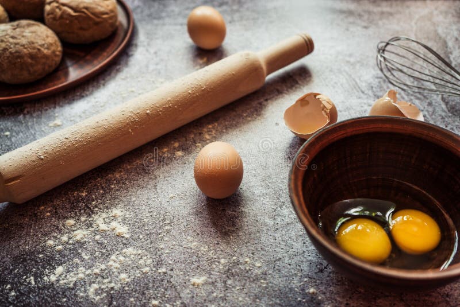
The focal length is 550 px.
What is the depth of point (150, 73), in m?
0.615
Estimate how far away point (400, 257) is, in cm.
42.1
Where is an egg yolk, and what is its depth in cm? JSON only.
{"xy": [364, 240], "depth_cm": 41.7}
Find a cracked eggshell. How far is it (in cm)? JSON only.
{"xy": [310, 115], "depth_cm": 52.3}
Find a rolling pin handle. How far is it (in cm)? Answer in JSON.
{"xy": [286, 52], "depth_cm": 59.1}
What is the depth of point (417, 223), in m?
0.427
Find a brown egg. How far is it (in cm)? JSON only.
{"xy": [218, 170], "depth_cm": 46.0}
